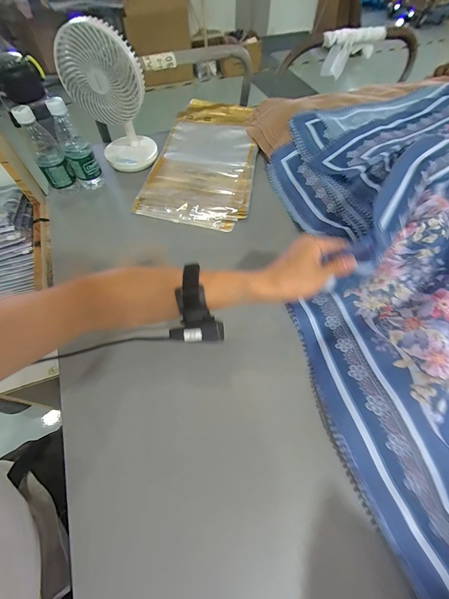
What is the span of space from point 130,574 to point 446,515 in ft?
1.298

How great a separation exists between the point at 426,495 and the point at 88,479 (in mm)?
440

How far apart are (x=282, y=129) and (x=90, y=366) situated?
2.229 feet

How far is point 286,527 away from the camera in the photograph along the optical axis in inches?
13.14

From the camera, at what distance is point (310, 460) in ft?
1.223

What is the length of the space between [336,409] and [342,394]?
2.3cm

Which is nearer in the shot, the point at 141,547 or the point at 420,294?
the point at 141,547

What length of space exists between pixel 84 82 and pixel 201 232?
0.367 metres

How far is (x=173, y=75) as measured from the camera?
2042 millimetres

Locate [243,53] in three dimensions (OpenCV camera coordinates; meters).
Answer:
(0.055, -0.705, 0.721)

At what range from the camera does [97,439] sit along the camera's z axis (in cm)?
36.6

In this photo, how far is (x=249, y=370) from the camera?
0.425m

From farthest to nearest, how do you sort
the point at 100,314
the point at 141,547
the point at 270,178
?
1. the point at 270,178
2. the point at 141,547
3. the point at 100,314

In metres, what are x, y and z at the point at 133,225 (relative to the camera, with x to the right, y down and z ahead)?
(-0.206, -0.168, 0.572)

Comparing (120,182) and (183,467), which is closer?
(183,467)

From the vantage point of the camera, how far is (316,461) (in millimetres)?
371

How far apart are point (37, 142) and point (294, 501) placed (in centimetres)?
80.0

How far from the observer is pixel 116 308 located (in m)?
0.308

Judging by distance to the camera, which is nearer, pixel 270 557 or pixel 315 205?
pixel 270 557

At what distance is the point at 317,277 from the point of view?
0.305m

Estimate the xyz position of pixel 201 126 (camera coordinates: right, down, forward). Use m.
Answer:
(-0.066, -0.487, 0.710)

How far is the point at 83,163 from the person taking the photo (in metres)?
0.561

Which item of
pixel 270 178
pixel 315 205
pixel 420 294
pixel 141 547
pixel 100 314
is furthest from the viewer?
pixel 270 178
